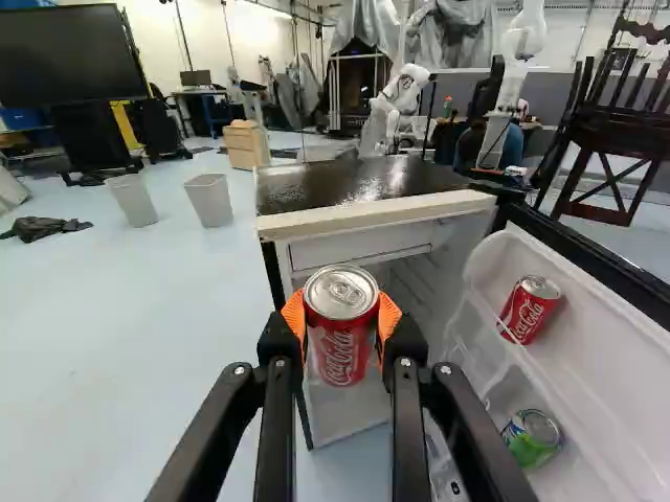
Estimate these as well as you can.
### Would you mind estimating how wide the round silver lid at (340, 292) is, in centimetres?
I'd put it at 5.5 centimetres.

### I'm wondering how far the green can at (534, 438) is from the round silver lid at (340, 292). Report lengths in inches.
Around 16.4 inches, point to point.

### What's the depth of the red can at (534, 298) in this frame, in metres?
Its depth is about 0.352 metres.

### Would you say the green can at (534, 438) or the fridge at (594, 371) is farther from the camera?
The green can is further.

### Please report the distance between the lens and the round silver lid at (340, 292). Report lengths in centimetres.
19.1 centimetres or so.

